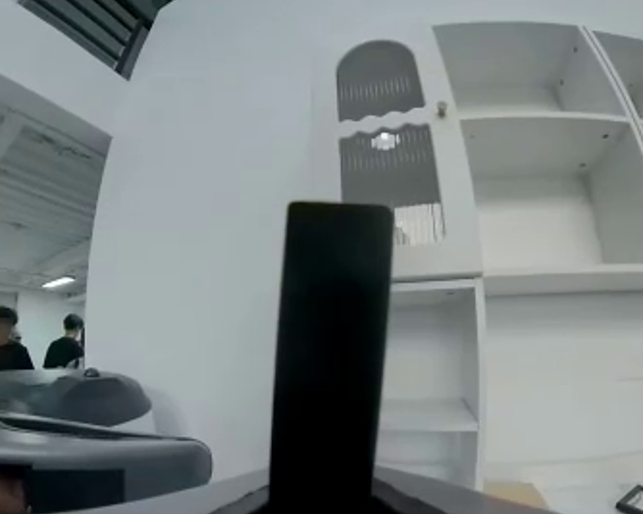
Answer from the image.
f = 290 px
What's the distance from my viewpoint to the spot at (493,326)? Approximately 62.6 centimeters
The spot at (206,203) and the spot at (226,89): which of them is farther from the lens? The spot at (226,89)
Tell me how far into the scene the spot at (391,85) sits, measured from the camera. Approximately 60.4 centimeters
